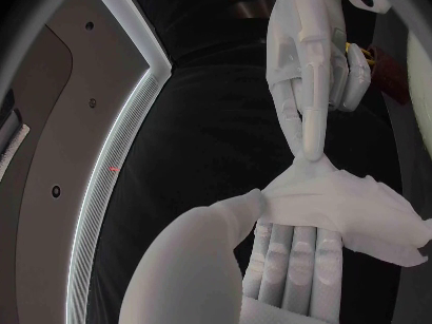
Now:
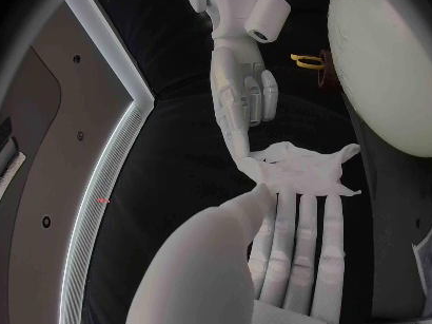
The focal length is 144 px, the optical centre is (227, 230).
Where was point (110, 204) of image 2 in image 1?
[122, 173]
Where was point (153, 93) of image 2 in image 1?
[170, 60]
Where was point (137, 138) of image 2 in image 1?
[152, 106]
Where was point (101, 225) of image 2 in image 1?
[112, 194]
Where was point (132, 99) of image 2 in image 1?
[148, 66]
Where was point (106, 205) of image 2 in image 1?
[119, 173]
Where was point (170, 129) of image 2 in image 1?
[188, 98]
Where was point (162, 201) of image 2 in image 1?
[178, 173]
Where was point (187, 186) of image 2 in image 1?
[204, 160]
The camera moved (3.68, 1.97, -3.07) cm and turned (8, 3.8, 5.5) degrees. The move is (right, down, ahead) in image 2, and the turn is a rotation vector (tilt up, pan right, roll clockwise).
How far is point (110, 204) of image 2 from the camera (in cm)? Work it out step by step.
Match in image 1: (122, 173)
Lens distortion: too large to triangulate
Depth ≈ 97.0 cm
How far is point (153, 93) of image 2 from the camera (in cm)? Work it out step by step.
Match in image 1: (170, 60)
Lens distortion: too large to triangulate
Depth ≈ 115.7 cm
